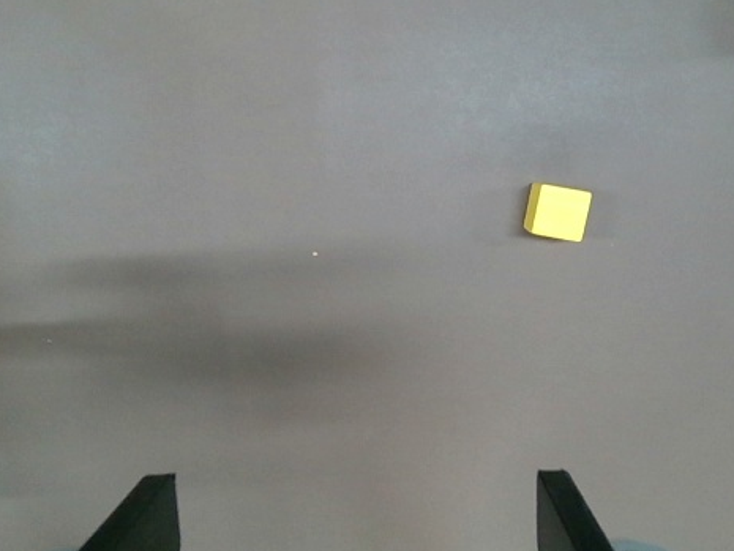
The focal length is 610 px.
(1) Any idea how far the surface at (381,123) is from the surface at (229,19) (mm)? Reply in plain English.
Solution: Measured in 3D, the distance from the surface at (381,123) to the surface at (229,19) is 184mm.
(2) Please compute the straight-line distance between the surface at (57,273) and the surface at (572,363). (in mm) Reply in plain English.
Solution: distance from the surface at (57,273) to the surface at (572,363) is roughly 568mm
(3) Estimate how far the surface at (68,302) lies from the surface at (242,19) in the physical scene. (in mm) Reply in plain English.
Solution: The estimated distance from the surface at (68,302) to the surface at (242,19) is 358mm.
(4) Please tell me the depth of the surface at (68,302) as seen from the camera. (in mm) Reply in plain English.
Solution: In this image, the depth of the surface at (68,302) is roughly 685mm.
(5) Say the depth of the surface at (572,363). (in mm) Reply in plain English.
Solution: From where the picture was taken, the surface at (572,363) is about 653mm away.
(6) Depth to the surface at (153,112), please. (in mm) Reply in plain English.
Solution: In this image, the depth of the surface at (153,112) is roughly 638mm.
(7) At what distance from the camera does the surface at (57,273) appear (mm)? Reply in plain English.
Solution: The camera sees the surface at (57,273) at a depth of 680mm.
